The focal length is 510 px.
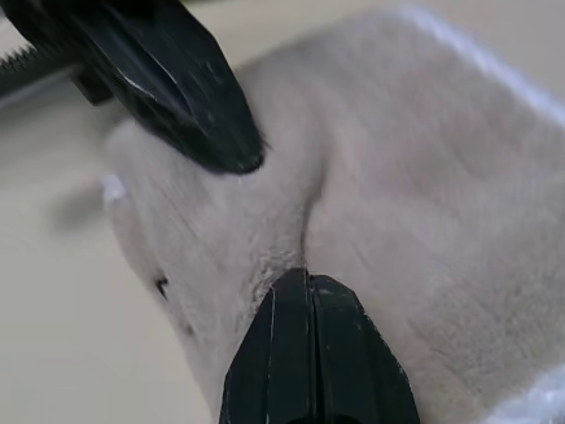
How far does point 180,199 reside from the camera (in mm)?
161

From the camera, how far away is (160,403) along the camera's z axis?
0.450 feet

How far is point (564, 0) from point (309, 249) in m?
0.245

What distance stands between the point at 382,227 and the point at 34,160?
0.159m

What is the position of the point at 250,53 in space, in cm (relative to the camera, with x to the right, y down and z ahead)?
(-1.6, -8.1, 26.9)

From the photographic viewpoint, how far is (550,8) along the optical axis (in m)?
0.291

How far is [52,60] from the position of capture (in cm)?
18.0

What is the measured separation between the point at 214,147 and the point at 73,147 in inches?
3.80

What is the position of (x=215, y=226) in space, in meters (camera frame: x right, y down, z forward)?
(-0.020, 0.005, 0.153)

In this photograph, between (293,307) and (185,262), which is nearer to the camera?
(293,307)

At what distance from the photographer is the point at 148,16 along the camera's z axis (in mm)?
171

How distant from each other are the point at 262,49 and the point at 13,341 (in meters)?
0.187

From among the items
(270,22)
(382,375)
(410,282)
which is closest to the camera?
(382,375)

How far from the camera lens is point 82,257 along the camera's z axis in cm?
17.9

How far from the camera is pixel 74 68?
183 mm

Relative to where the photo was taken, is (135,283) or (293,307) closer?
(293,307)

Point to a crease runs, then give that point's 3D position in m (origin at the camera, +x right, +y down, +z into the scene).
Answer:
[309, 218], at (0.008, 0.002, 0.155)

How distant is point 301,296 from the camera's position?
0.350 ft
